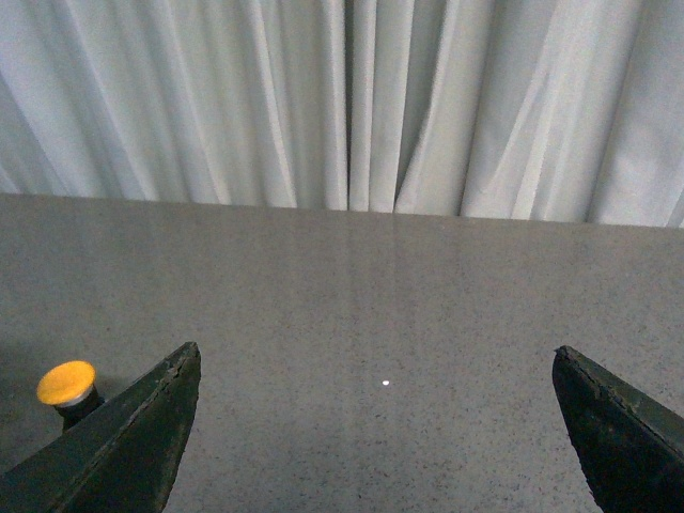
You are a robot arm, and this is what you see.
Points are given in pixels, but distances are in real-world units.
### Can you estimate how far point [169, 121] is from point [88, 454]? No need to be exact. Write numbers in words.
seventy-one centimetres

### Does the gap between the lens and point [627, 248] exceed 100 centimetres?
no

### Is the camera closer to point [446, 317] than to point [487, 64]?
yes

